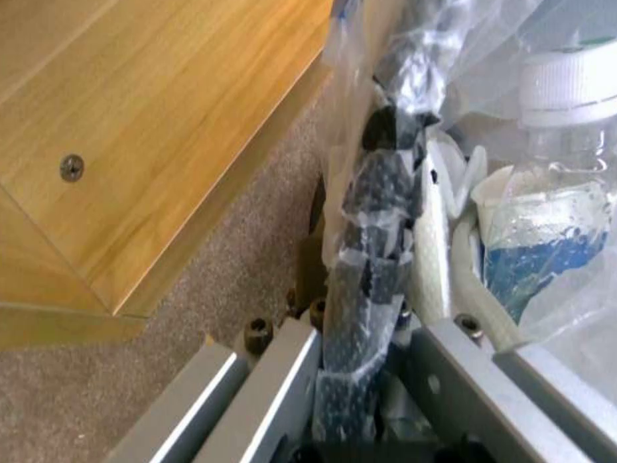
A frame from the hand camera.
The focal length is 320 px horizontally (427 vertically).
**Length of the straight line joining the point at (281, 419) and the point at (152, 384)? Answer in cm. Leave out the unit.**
25.7

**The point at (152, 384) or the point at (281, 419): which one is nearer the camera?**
point at (281, 419)

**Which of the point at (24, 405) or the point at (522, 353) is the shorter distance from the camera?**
point at (522, 353)

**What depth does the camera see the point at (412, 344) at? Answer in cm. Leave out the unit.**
9.9

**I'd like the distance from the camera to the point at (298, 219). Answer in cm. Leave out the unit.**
34.2

